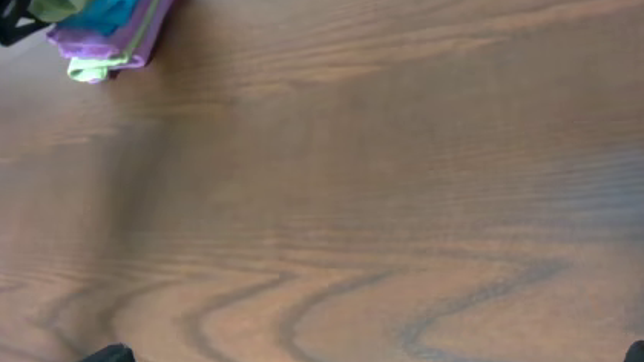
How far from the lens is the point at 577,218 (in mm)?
282

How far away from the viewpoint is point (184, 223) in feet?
1.553

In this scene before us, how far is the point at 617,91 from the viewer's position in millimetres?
301

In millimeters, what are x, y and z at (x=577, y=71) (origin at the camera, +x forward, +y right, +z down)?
(323, 173, -75)

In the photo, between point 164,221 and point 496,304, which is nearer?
point 496,304

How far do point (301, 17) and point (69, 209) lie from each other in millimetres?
339

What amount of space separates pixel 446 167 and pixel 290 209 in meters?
0.134

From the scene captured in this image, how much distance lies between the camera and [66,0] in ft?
1.907

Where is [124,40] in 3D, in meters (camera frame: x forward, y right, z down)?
(0.615, -0.229, -0.165)

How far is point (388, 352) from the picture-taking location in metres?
0.312

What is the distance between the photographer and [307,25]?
1.652 ft

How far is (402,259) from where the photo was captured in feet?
1.098

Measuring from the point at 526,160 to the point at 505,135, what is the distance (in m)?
0.025

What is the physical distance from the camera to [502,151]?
1.077 feet

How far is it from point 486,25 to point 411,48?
0.064 m

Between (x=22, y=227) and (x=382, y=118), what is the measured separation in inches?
18.99

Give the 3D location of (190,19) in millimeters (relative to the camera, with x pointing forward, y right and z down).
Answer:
(634, -158, -198)

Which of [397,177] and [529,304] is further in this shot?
[397,177]

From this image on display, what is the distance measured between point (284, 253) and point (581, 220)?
0.218 m

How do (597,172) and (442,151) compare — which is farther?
(442,151)

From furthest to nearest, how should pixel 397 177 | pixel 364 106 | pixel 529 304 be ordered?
pixel 364 106 → pixel 397 177 → pixel 529 304

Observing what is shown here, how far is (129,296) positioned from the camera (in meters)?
0.471

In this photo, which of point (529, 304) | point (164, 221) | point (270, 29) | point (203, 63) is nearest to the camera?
point (529, 304)
